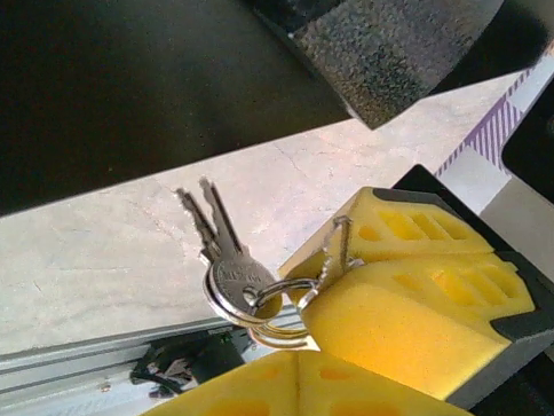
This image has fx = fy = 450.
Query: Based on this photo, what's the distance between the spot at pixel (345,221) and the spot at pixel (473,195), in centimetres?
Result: Around 68.2 centimetres.
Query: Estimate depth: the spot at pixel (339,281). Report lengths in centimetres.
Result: Around 8.3 centimetres.
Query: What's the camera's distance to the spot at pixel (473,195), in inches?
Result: Around 27.9 inches.
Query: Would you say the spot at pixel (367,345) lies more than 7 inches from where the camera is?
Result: Nope.
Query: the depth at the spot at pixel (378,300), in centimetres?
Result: Around 8.2 centimetres.
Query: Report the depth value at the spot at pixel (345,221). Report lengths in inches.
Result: Around 3.8 inches.
